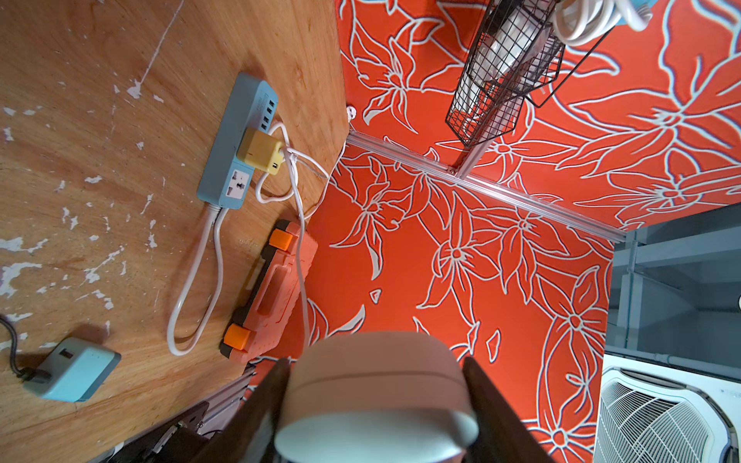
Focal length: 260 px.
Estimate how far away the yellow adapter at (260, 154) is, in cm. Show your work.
True size: about 4.1 cm
Edges: (255, 167), (269, 135)
Size in the image = sqrt((269 - 255)^2 + (167 - 135)^2) = 35 px
Distance from the camera = focal length * true size / size in the image = 260 * 4.1 / 35 = 30.5 cm
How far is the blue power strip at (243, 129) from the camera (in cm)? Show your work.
True size: about 15.4 cm
Edges: (217, 205), (261, 80)
Size in the image = sqrt((261 - 217)^2 + (205 - 80)^2) = 133 px
Distance from the camera = focal length * true size / size in the image = 260 * 15.4 / 133 = 30.1 cm
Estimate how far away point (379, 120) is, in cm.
80.8
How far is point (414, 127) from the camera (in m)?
0.771
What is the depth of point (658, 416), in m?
1.473
